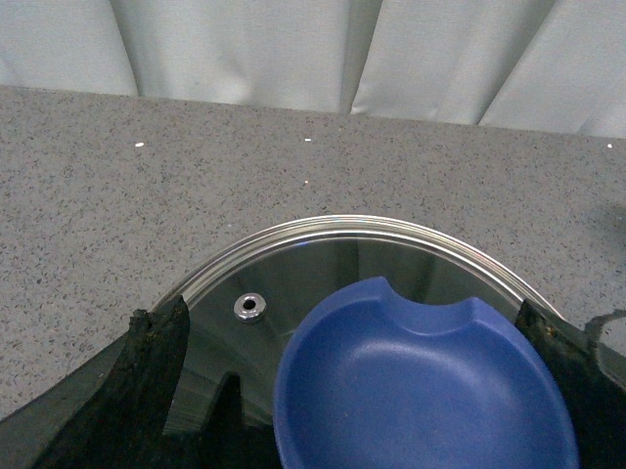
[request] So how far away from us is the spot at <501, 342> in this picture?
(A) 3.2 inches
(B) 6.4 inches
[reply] (A) 3.2 inches
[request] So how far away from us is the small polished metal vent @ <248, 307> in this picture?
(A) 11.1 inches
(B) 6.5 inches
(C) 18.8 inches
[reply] (B) 6.5 inches
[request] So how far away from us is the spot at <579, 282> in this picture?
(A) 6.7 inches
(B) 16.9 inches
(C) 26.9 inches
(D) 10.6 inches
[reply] (D) 10.6 inches
